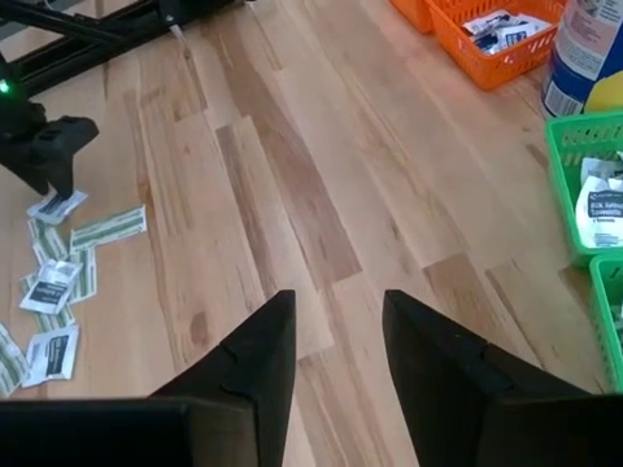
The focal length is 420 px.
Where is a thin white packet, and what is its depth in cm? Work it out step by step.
Location: (47, 296)
Opposite edges: (39, 312), (64, 262)
Apparent span = sqrt((64 - 39)^2 + (312 - 262)^2) = 56 px
Physical span ≈ 5.5 cm
Distance from the camera = focal length * physical span / apparent span = 420 * 5.5 / 56 = 41.2 cm
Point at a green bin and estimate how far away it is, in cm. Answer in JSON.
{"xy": [592, 135], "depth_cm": 32.2}
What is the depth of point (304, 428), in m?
0.31
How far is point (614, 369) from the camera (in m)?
0.24
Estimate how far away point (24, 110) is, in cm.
41.3
